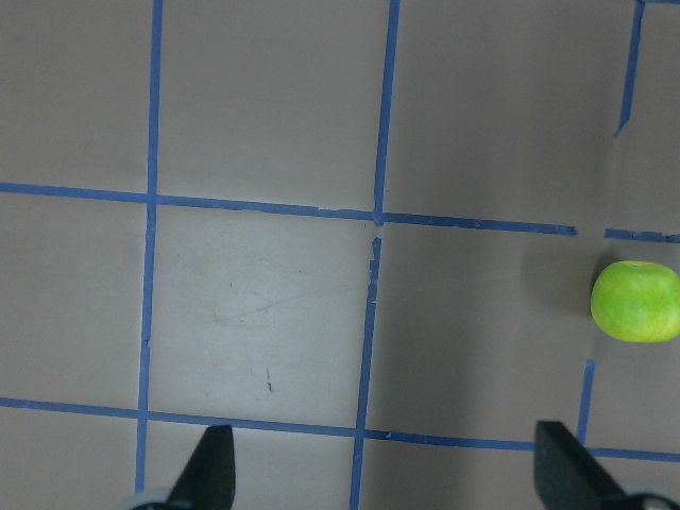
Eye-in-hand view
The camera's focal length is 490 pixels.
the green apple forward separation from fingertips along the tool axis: 12 in.
